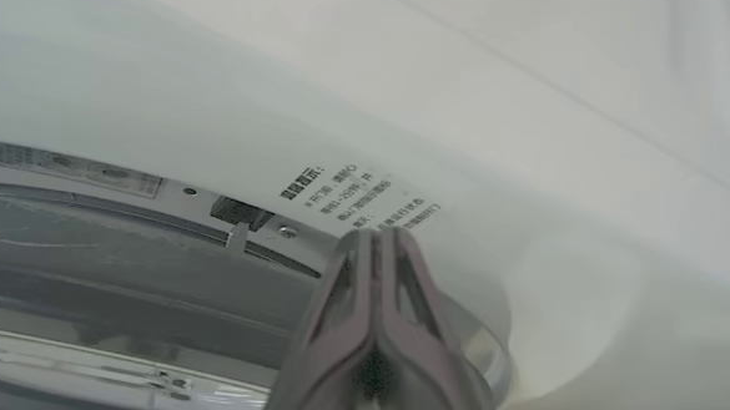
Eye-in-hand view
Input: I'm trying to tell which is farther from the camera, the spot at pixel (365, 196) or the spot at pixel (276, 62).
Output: the spot at pixel (365, 196)
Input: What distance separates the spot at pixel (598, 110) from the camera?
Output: about 245 mm
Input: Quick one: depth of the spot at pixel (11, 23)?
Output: about 159 mm
